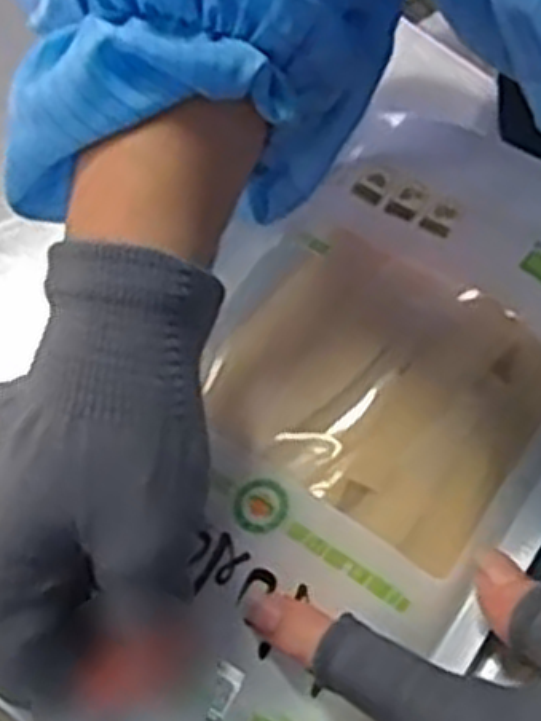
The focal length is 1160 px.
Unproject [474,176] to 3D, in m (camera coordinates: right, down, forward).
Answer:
(0.074, -0.066, 0.421)

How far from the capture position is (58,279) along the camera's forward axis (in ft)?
1.062

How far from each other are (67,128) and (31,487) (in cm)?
9.6

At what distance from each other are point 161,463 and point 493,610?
0.374 ft

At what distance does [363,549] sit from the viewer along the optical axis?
1.184ft

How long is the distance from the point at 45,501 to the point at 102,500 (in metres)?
0.015

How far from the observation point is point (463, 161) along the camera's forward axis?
0.425 m

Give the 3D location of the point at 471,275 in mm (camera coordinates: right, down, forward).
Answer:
(69, -29, 402)

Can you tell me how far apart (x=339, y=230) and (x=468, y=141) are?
0.193 feet

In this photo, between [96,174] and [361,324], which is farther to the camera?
[361,324]

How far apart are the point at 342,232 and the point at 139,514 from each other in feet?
0.527

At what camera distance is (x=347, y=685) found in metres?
0.322

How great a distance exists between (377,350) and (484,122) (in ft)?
0.709

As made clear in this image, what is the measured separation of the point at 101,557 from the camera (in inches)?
11.85

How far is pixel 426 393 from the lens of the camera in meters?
0.382

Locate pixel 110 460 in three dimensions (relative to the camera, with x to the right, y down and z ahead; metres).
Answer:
(-0.040, 0.026, 0.298)

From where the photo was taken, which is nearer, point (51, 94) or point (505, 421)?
point (51, 94)

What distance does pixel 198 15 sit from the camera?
0.327 m

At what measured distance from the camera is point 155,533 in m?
0.299

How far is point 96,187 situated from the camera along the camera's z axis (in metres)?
0.321
